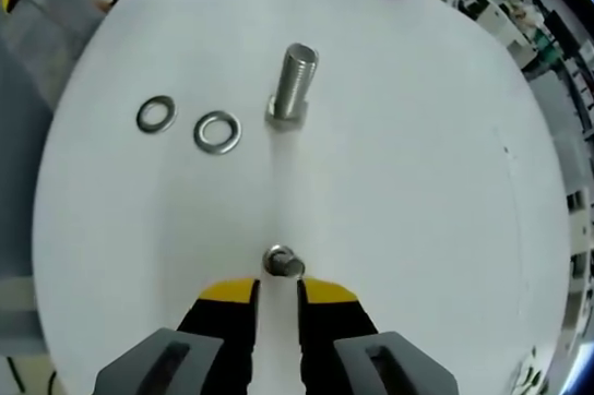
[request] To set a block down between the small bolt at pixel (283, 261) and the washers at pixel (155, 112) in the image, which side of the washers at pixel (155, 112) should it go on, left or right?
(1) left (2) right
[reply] 2
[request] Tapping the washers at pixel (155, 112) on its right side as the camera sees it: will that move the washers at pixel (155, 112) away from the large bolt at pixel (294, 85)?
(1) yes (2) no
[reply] 1
